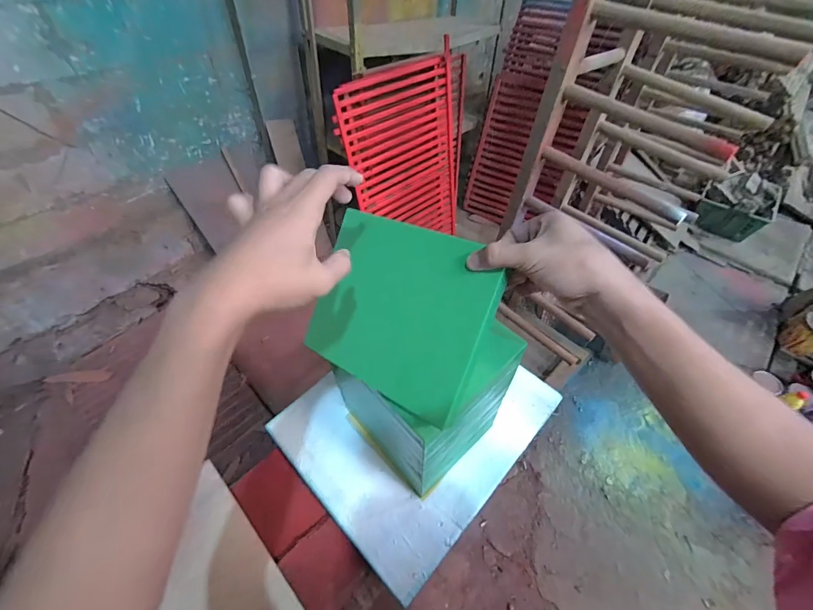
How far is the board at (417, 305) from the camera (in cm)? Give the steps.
Endpoints: (475, 242), (417, 418)
Actual size: about 19.2 cm
Size in the image = sqrt((475 - 417)^2 + (418 - 242)^2) = 185 px
Focal length: about 350 px
Distance = focal length * actual size / size in the image = 350 * 19.2 / 185 = 36.3 cm
